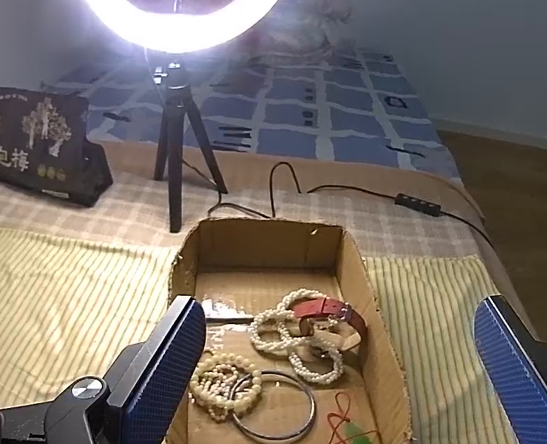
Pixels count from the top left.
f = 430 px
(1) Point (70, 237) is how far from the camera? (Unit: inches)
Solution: 19.5 in
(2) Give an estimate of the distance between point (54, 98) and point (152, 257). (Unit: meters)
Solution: 0.257 m
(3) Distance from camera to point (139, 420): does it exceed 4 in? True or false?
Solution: false
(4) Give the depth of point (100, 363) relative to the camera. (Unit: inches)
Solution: 14.0 in
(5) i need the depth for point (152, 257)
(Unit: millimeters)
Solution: 473 mm
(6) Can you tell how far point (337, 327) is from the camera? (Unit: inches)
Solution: 16.1 in
